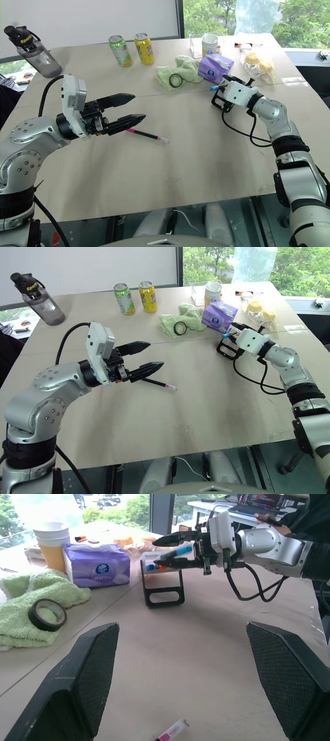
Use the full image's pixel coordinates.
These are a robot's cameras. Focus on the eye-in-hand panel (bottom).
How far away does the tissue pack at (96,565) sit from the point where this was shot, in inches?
15.0
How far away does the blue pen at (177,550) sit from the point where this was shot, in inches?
13.2
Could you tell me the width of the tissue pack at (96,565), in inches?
3.3
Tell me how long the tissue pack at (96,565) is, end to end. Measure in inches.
4.9
